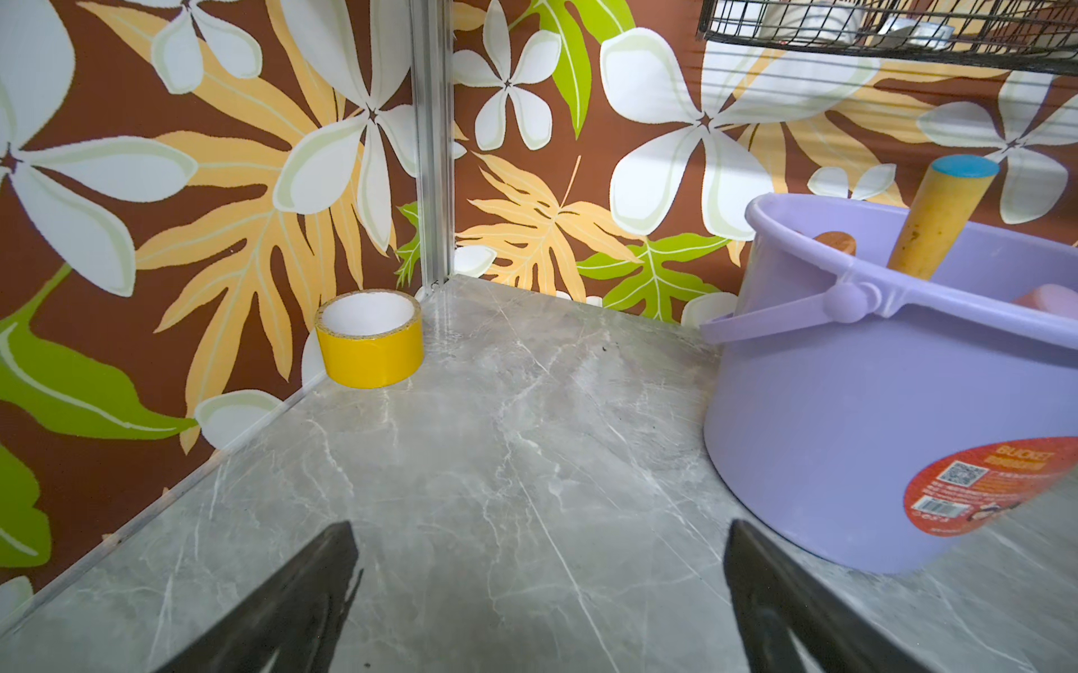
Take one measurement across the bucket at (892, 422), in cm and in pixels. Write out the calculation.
Actual span ~ 24.0 cm
Opposite edges: (889, 207), (889, 572)
Span in the image = 572 - 207 = 365 px
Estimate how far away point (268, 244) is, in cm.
31.1
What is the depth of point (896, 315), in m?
0.162
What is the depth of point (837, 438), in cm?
20.1
